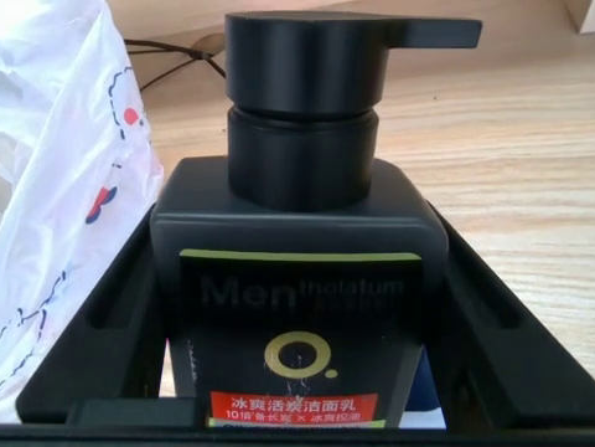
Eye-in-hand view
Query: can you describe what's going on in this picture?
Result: a black pump bottle with a red label strip near the bottom stands between the dark jaws of a gripper. a white plastic bag with small red and blue prints sits on the left, and the surface behind is light wood. there's also a thin dark cable near the top.
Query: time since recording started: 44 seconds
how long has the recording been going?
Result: 44 seconds
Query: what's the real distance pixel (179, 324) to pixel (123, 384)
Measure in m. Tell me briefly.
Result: Around 0.026 metres.
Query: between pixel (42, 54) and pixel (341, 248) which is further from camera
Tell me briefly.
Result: Pixel (42, 54) sits farther back.
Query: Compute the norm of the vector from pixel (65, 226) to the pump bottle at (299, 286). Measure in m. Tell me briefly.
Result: Estimated: 0.185 metres.
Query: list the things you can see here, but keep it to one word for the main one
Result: bottle
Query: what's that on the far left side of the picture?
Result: it's a white plastic bag with little red and blue prints on it.
